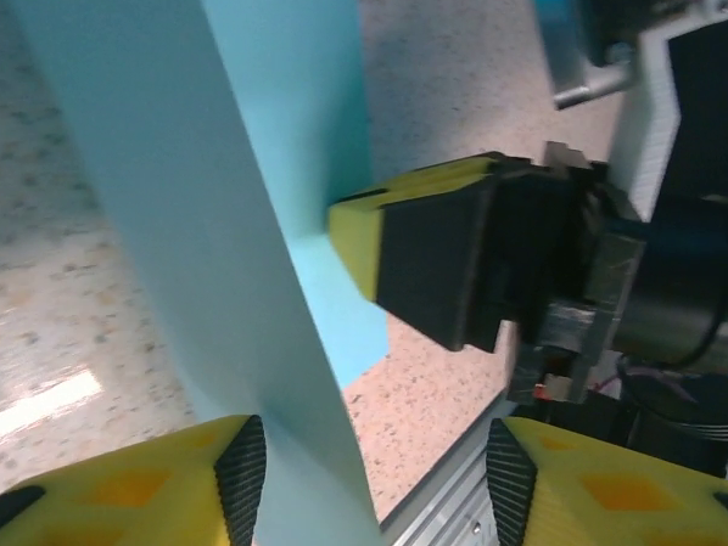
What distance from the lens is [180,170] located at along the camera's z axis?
139 mm

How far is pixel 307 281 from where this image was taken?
0.191 metres

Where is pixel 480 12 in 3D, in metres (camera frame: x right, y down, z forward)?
(0.059, -0.132, 0.236)

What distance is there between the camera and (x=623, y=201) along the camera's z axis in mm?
132

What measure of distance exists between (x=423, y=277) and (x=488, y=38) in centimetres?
16.1

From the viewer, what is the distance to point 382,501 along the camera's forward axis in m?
0.277

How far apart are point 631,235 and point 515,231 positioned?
0.037m

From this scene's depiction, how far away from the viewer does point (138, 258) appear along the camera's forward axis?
0.138m

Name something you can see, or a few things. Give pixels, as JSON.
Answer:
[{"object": "sheet", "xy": [223, 218]}]

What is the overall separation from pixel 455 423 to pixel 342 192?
20.2cm

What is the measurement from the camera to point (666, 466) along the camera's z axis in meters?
0.069

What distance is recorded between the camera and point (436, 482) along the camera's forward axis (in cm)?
32.1

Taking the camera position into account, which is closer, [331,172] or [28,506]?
[28,506]

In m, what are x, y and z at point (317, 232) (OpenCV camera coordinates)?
(-0.019, -0.016, 0.189)

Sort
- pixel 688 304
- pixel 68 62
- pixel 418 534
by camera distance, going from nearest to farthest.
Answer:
pixel 68 62
pixel 688 304
pixel 418 534

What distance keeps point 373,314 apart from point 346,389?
1.51 inches

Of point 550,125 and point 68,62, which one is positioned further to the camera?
point 550,125

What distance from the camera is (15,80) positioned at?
10.9cm
